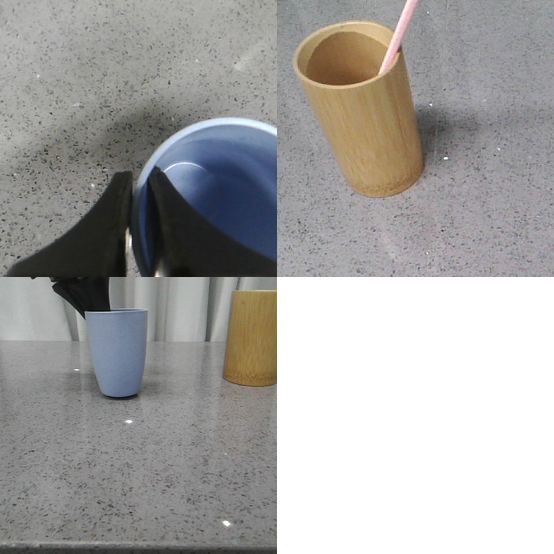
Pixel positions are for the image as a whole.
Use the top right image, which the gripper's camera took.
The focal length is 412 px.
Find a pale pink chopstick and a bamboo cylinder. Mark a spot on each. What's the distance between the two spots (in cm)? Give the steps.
Pale pink chopstick: at (399, 33), depth ~ 28.4 cm
Bamboo cylinder: at (366, 110), depth ~ 29.6 cm
Offset across the image ~ 5.6 cm
Depth offset = 29.6 - 28.4 = 1.2 cm
Total distance = sqrt(offset across the image**2 + depth offset**2) = sqrt(5.6**2 + 1.2**2) = 5.7 cm
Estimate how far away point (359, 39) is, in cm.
32.7
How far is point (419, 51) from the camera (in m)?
0.52
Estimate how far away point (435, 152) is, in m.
0.41
